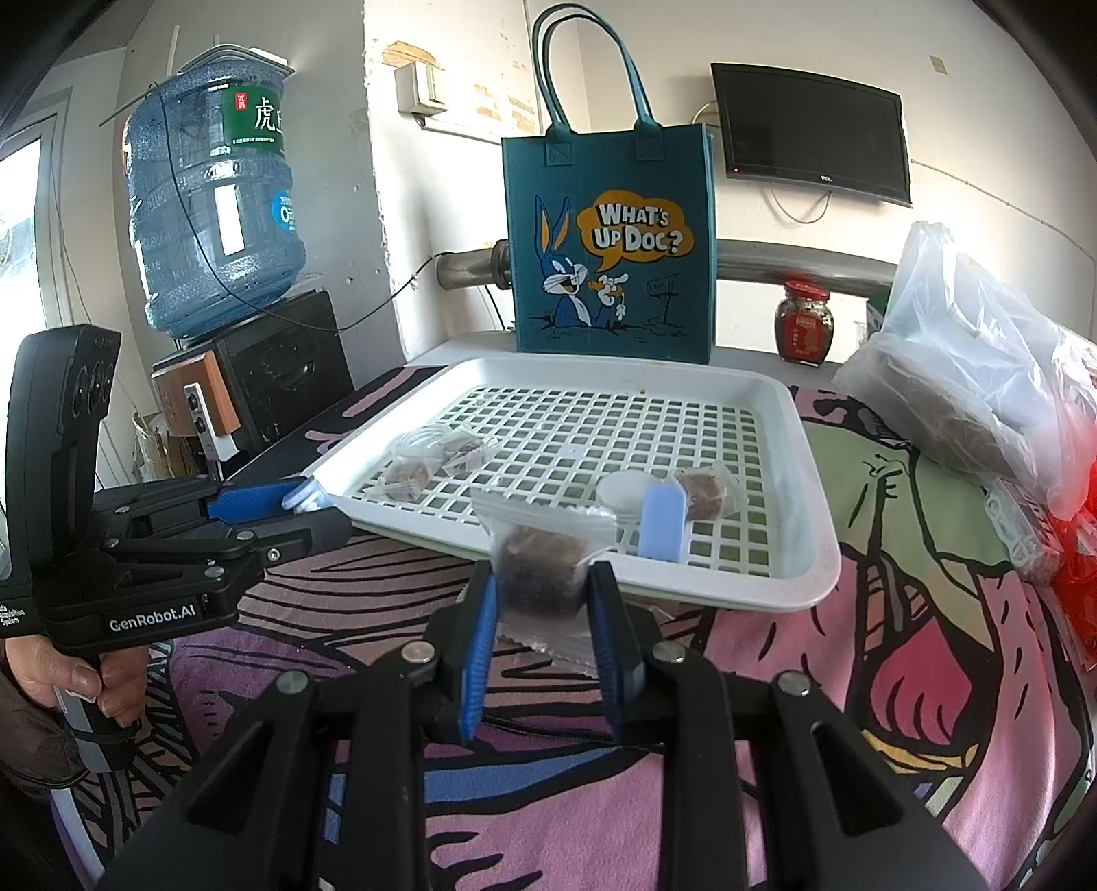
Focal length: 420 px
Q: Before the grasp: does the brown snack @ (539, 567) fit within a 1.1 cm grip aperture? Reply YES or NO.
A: NO.
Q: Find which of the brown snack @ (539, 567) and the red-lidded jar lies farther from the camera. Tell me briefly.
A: the red-lidded jar
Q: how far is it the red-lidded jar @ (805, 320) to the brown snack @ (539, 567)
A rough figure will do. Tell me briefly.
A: approx 50 cm
